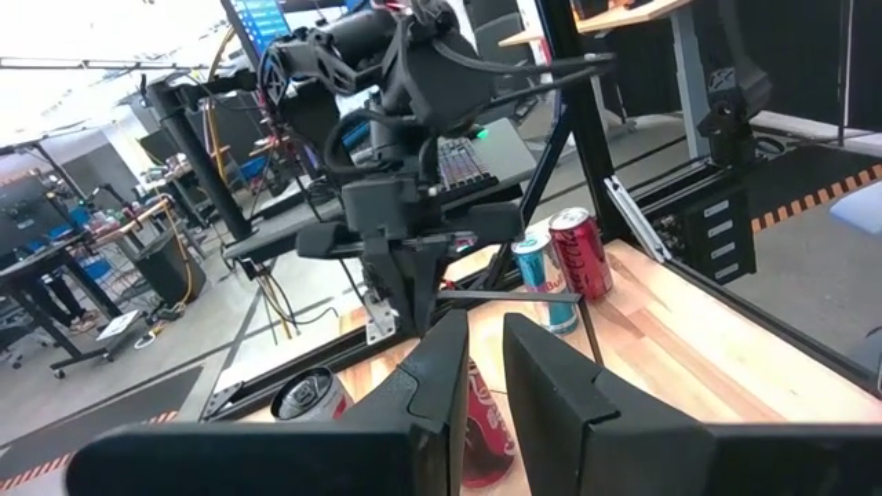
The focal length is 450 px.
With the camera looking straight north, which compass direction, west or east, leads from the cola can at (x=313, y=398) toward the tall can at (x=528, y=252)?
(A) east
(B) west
A
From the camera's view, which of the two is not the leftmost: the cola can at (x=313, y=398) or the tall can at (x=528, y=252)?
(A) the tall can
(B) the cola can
A
